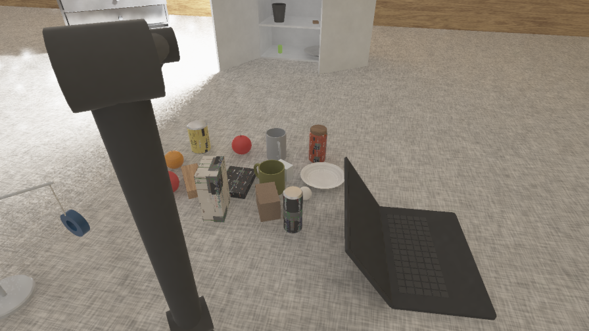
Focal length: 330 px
* **the box at (x=240, y=180) camera range:** 1.092 m
* **the block at (x=190, y=180) distance from lens:** 1.077 m
* **the mug at (x=276, y=144)/the spot at pixel (x=407, y=236) closer to camera:** the spot at pixel (x=407, y=236)
